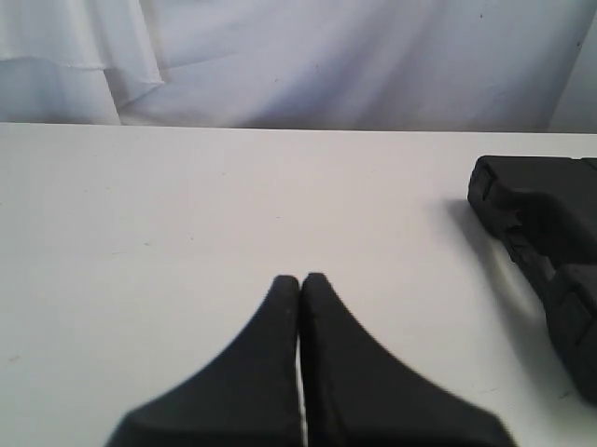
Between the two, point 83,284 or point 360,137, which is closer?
point 83,284

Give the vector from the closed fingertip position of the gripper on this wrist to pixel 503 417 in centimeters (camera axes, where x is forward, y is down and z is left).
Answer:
(17.7, 10.6, -13.0)

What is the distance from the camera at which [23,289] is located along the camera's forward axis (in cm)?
39.5

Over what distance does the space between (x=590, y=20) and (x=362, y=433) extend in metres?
0.94

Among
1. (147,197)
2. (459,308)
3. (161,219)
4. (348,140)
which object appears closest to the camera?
(459,308)

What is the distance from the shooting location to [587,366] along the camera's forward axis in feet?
0.97

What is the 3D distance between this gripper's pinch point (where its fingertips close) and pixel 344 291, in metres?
0.28

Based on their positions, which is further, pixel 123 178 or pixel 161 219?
pixel 123 178

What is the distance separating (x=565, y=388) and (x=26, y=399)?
1.184 ft

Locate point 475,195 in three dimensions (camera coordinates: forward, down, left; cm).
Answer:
(48.2, -0.8, -18.6)

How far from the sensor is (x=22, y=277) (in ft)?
1.34

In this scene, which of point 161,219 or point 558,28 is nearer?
point 161,219

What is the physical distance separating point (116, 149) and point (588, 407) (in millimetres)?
583

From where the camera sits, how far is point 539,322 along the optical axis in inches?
14.39

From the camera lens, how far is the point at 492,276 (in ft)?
1.35

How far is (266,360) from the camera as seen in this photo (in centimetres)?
7.4

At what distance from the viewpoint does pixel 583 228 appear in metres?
0.37

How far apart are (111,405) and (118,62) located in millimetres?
641

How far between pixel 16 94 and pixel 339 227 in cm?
63.8

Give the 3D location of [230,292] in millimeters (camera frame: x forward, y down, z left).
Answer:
(391, 77, 56)

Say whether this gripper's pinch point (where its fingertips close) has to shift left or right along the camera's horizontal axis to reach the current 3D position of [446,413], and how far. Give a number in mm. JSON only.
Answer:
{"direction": "right", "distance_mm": 17}

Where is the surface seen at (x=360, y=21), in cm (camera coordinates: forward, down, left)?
(77.1, -30.3, -10.6)

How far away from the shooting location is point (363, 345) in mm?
81

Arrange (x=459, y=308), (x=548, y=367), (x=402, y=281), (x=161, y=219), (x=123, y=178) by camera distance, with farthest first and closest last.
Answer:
(x=123, y=178), (x=161, y=219), (x=402, y=281), (x=459, y=308), (x=548, y=367)

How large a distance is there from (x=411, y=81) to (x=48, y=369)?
726 millimetres

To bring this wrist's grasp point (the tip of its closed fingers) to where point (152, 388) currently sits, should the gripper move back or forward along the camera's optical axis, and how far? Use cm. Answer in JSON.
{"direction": "forward", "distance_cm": 19.3}

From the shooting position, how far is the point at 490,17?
0.78 m
